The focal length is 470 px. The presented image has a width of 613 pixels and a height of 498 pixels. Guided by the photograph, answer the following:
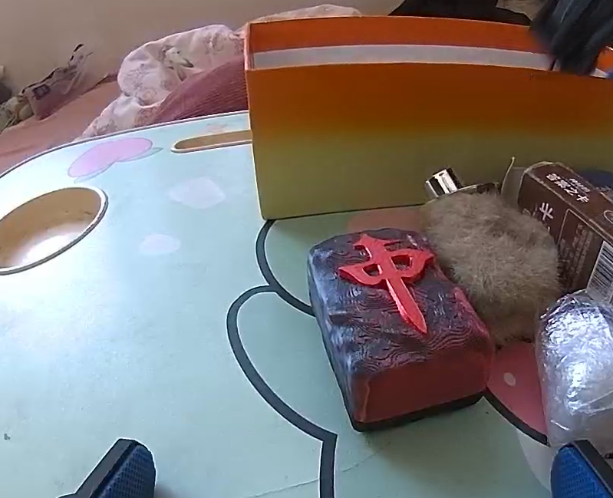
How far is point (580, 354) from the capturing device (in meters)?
0.10

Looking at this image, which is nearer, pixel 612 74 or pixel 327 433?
pixel 327 433

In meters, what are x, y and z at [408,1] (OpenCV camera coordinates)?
(0.251, -0.665, 1.107)

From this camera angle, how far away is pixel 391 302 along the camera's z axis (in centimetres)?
11.9

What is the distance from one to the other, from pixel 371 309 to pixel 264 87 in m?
0.10

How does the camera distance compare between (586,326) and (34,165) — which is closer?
(586,326)

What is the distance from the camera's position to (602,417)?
8.6 cm

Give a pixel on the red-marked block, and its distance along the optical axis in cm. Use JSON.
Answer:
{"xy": [400, 328], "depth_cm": 11.1}

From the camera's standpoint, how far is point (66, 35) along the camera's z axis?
1.12 metres

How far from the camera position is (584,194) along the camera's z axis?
0.450 feet

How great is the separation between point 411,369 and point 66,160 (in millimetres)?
283

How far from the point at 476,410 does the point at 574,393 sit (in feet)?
0.11

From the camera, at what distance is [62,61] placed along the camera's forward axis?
1.16 m

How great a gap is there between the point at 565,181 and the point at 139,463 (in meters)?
0.16

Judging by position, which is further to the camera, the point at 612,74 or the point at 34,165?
the point at 34,165

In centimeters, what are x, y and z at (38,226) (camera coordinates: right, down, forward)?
(-14.8, -1.6, 23.1)

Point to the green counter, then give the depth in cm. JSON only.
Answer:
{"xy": [47, 381], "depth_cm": 13.8}

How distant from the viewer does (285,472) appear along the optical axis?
0.11 meters

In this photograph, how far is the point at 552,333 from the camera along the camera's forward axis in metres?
0.11
